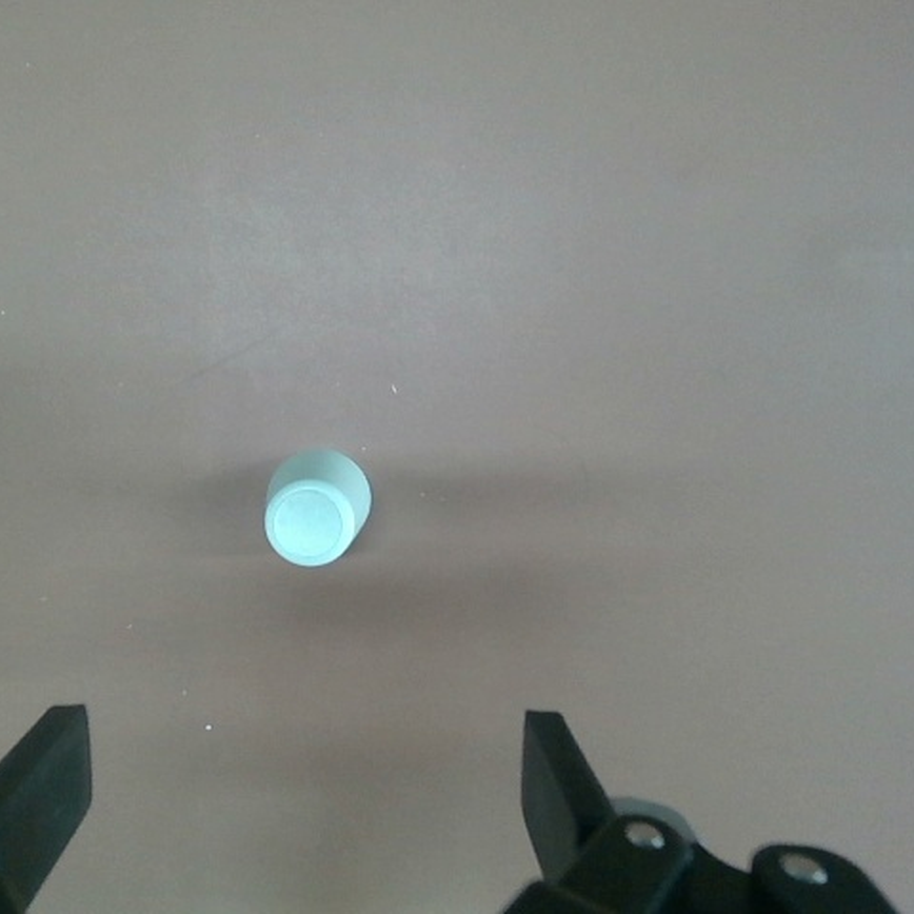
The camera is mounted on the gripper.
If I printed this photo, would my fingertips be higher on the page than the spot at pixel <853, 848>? Yes.
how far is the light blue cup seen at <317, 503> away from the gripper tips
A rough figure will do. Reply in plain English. The distance separating the light blue cup seen at <317, 503> from the fingertips is 30 centimeters.
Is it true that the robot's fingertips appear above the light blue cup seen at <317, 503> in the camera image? No.
